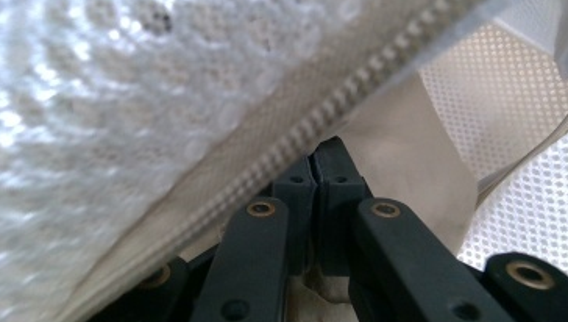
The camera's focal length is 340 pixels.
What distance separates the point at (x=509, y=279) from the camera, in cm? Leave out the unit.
5.6
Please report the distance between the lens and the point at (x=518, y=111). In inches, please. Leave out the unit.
7.6
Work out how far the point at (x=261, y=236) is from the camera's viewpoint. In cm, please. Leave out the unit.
6.5
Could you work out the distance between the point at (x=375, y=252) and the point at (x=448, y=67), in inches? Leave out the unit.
7.8
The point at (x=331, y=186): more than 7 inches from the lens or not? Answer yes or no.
no
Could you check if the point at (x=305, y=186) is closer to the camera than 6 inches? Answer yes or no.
yes
